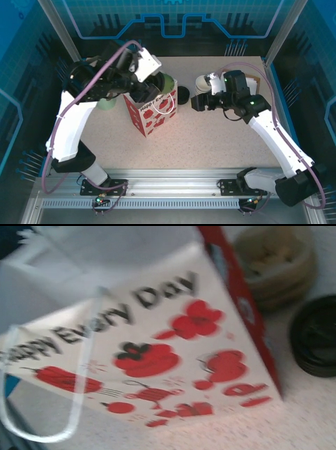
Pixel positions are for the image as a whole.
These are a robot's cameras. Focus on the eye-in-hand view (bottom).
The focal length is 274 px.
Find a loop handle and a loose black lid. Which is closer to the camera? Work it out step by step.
Loop handle: at (39, 397), depth ≈ 59.3 cm
Loose black lid: at (331, 335), depth ≈ 32.1 cm
Depths: 32.1 < 59.3
Closer to the camera: loose black lid
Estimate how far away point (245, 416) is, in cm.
37.5
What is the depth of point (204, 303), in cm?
18.6
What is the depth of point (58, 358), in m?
0.219
